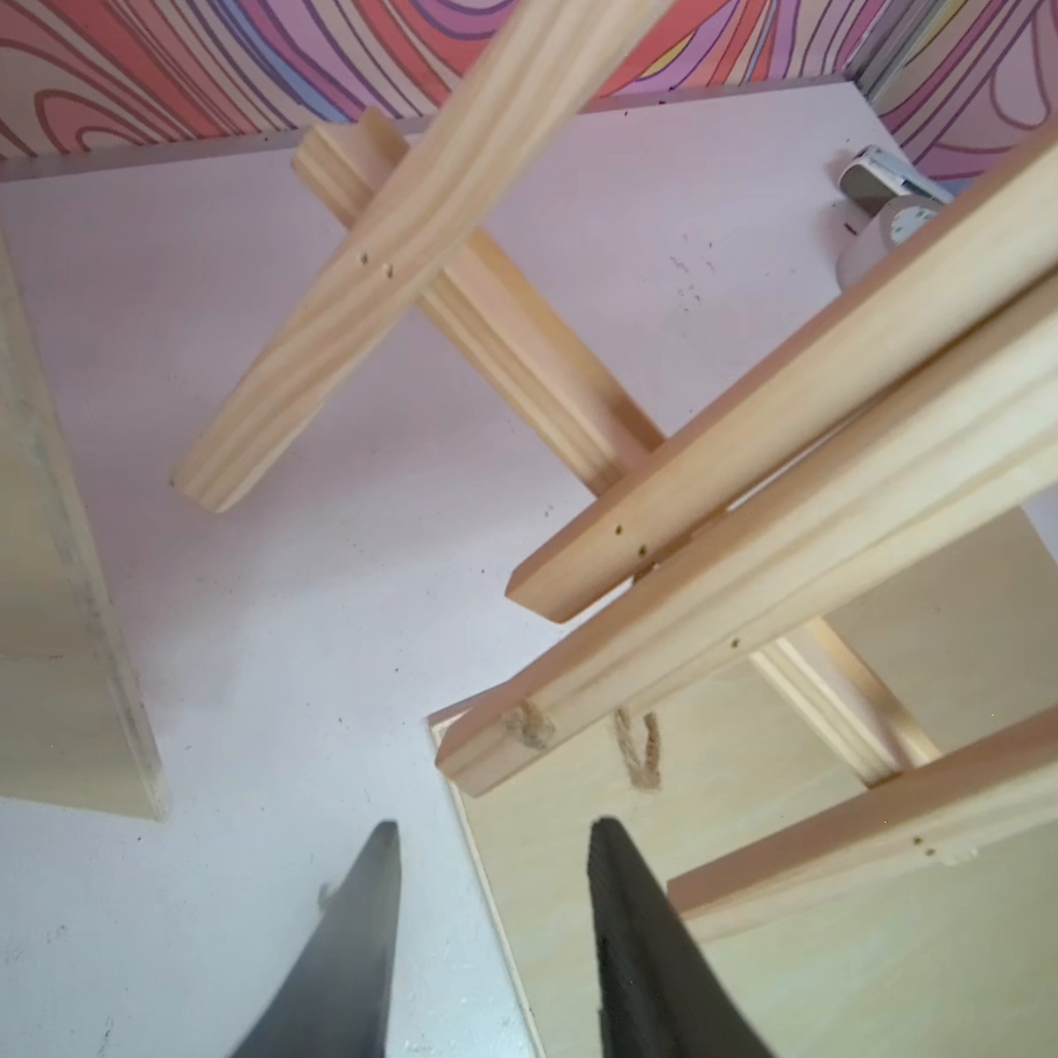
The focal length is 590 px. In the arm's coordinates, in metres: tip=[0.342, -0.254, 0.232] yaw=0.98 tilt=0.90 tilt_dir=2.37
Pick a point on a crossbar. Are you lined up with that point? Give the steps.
Crossbar: at (526, 358)
Where the gripper would land, going straight down: (401, 816)
Error right in the picture ≈ 0.004 m
Error up in the picture ≈ 0.082 m
Picture right, in the arm's axes = (cos(yaw), sin(yaw)) = (cos(0.98), sin(0.98)) = (0.557, 0.830)
Picture up, in the arm's axes = (-sin(yaw), cos(yaw)) = (-0.830, 0.557)
Move = error right × picture right + error up × picture up = 0.004 × (0.557, 0.830) + 0.082 × (-0.830, 0.557) = (-0.066, 0.049) m
Target = tip + move = (0.342, -0.254) + (-0.066, 0.049) = (0.276, -0.205) m
Length of the move = √((-0.066)² + 0.049²) = 0.082 m
Lined up (within 0.02 m)? 0.082 ≥ 0.02, so no
